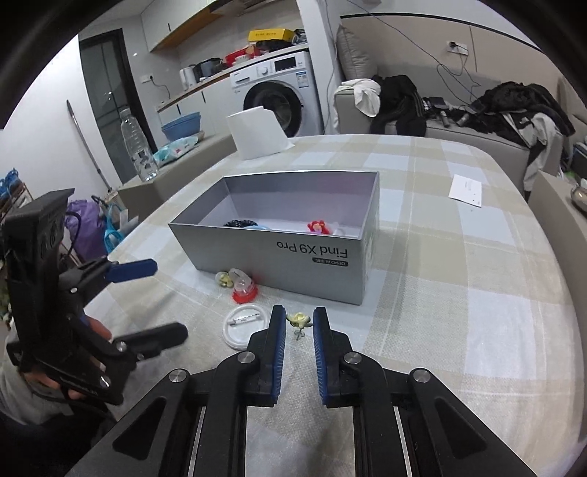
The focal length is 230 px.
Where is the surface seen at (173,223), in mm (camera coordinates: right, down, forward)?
(-126, -32, 198)

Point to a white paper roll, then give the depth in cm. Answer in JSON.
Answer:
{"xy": [259, 134], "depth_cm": 46.8}

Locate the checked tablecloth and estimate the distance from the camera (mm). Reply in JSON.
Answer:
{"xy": [459, 294], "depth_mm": 148}

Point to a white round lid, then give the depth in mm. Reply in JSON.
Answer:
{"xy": [244, 327], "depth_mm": 169}

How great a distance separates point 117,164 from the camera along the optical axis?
1550 millimetres

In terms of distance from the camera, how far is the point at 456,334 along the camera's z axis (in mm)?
126

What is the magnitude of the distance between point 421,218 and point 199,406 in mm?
255

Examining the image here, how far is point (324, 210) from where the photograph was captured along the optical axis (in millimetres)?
234

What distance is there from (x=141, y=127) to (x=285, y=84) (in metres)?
1.640

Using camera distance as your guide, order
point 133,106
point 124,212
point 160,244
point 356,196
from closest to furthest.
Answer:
1. point 356,196
2. point 160,244
3. point 124,212
4. point 133,106

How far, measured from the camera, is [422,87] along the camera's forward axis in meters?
1.042

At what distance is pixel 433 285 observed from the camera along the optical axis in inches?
6.35

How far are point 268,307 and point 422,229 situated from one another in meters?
0.172

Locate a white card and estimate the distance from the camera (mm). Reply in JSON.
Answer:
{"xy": [466, 191], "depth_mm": 248}

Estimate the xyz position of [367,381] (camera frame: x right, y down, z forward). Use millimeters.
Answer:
(23, 43, 65)

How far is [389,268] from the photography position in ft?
0.606

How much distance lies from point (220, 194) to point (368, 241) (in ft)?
0.617

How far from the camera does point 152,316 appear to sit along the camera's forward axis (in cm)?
19.4

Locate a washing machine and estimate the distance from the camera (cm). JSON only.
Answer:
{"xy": [279, 92], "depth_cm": 115.3}

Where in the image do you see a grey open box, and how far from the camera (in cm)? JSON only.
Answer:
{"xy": [294, 253], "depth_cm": 15.0}

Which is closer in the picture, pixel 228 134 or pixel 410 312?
pixel 410 312

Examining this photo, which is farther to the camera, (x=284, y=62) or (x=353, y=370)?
(x=284, y=62)

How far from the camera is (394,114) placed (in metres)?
0.929
